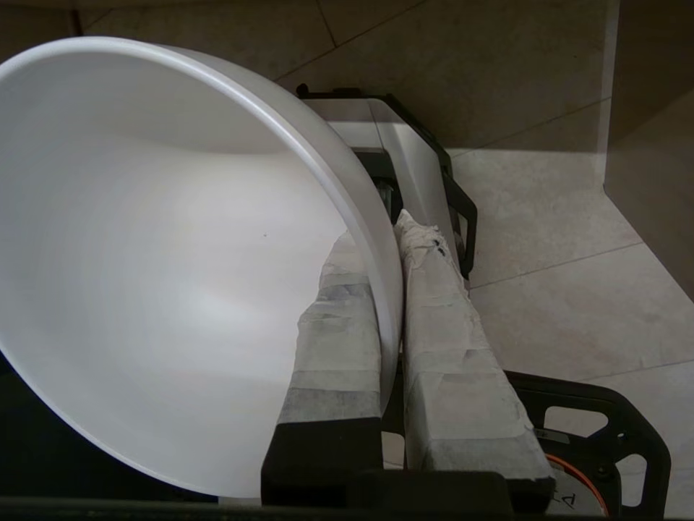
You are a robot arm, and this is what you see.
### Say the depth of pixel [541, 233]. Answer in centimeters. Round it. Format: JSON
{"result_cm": 109}

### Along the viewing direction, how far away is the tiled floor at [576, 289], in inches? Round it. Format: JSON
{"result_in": 44}

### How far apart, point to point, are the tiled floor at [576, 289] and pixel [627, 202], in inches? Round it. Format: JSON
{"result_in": 14}

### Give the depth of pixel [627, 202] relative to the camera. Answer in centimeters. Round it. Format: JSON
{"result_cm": 81}

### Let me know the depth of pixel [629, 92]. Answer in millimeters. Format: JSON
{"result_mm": 800}

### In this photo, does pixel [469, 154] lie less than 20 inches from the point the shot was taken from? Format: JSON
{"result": false}

